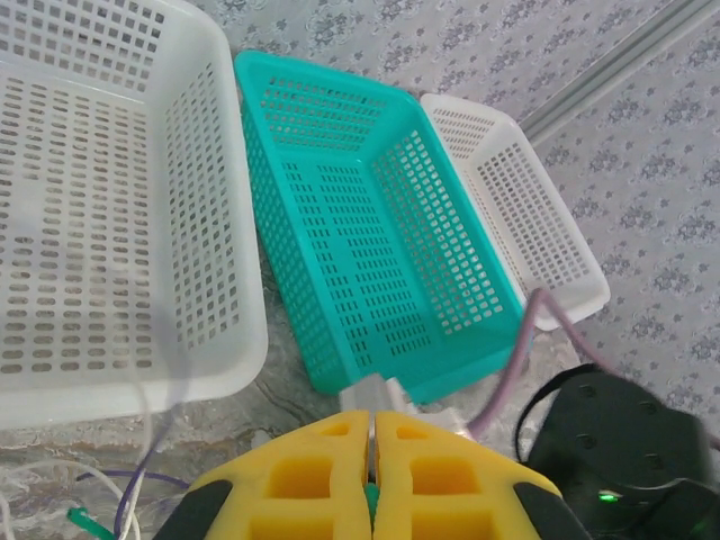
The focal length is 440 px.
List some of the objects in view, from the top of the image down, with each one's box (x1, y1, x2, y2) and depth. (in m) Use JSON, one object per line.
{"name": "white plastic basket", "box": [0, 0, 267, 428], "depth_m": 0.368}
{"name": "teal plastic basket", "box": [235, 52, 522, 403], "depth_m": 0.543}
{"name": "white plastic basket", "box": [421, 94, 610, 322], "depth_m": 0.735}
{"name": "black electronic device", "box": [515, 366, 720, 540], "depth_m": 0.182}

